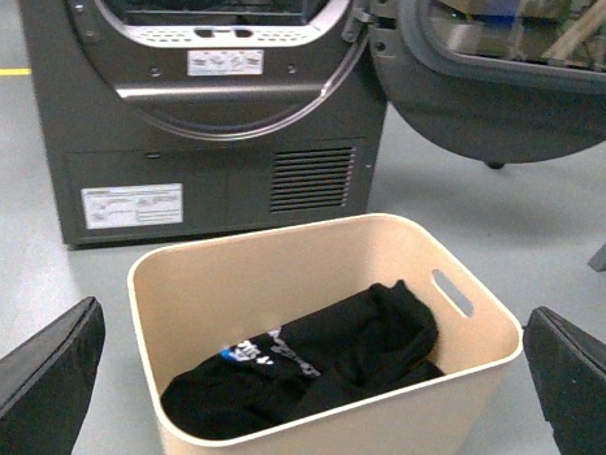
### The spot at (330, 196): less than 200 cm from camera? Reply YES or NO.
YES.

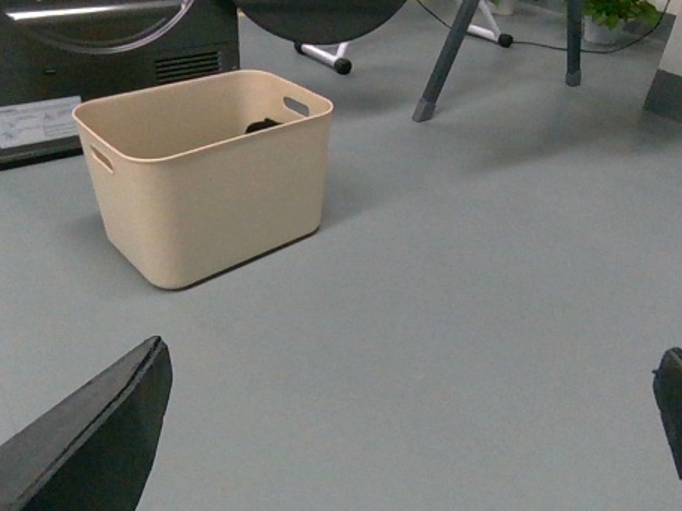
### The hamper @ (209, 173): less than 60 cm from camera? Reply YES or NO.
NO.

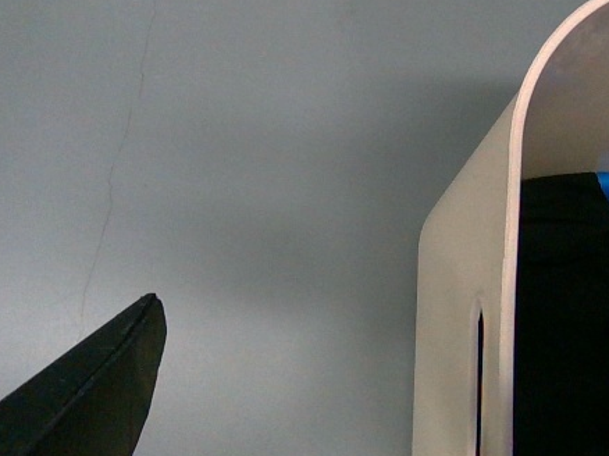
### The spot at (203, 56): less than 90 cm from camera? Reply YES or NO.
YES.

